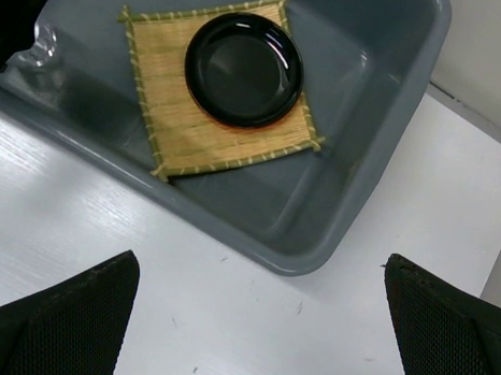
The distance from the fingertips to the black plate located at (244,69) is 17.6 in.
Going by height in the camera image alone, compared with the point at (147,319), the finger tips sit higher.
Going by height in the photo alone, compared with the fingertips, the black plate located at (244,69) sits higher.
